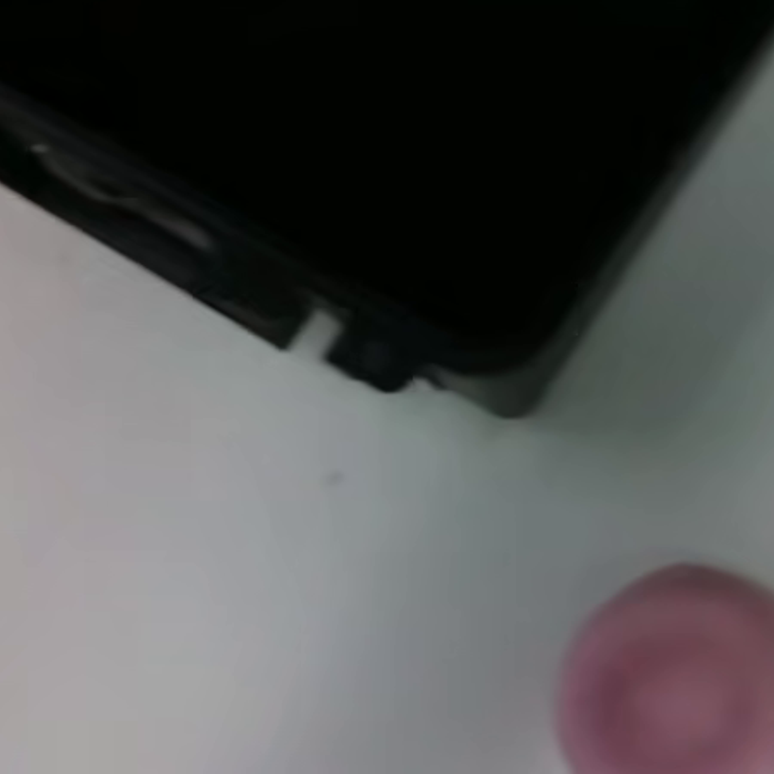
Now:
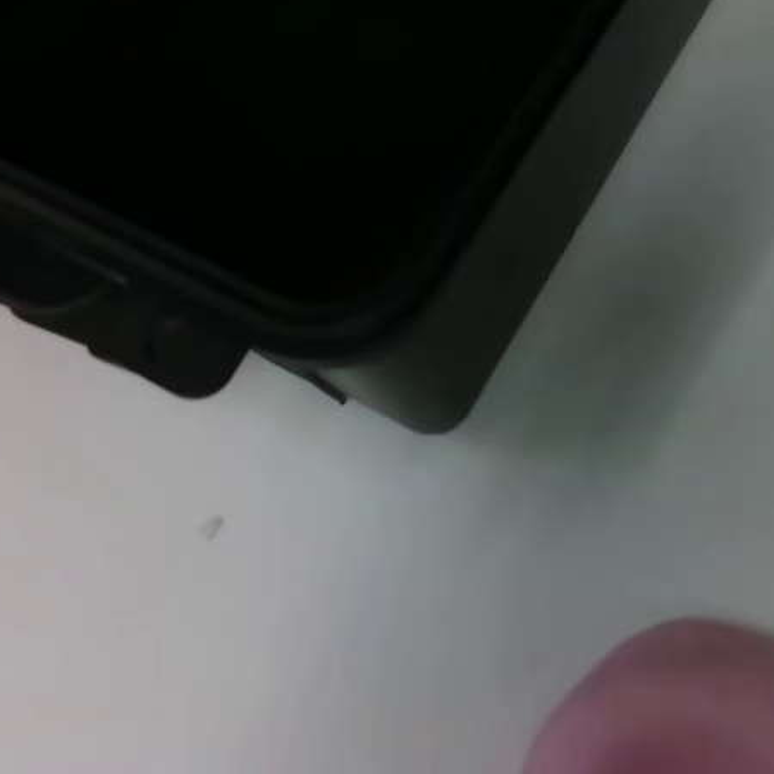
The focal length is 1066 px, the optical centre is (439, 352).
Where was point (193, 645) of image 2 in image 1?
[321, 564]
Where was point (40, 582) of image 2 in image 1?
[207, 512]
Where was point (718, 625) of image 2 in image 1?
[708, 568]
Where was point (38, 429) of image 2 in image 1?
[207, 399]
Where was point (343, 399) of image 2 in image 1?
[441, 389]
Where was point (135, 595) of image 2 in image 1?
[278, 526]
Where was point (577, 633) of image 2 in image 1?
[605, 569]
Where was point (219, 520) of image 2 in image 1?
[342, 474]
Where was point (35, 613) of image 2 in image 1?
[203, 535]
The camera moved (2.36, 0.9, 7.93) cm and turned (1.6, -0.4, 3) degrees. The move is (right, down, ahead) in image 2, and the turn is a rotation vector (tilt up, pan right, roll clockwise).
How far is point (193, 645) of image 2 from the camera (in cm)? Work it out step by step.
In image 1: (321, 564)
Lens distortion: small
With the camera's turn undone = (321, 564) rotated by (-1.6, 0.4, -3) degrees = (340, 601)
Disparity in x = 340 - 193 = 147 px
Pixels from centre = 340 - 439 = -99 px
Depth = (focal length * move right - pixels from centre * move ahead) / disparity = (1066 * 2.36 - (-99) * 7.93) / 147 = (2515.76 - (-785.07)) / 147 = 3300.83 / 147 = 22.5 cm
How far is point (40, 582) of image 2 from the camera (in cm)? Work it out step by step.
In image 1: (207, 512)
Lens distortion: small
With the camera's turn undone = (207, 512) rotated by (-1.6, 0.4, -3) degrees = (223, 554)
Disparity in x = 223 - 40 = 183 px
Pixels from centre = 223 - 439 = -216 px
Depth = (focal length * move right - pixels from centre * move ahead) / disparity = (1066 * 2.36 - (-216) * 7.93) / 183 = (2515.76 - (-1712.88)) / 183 = 4228.64 / 183 = 23.1 cm
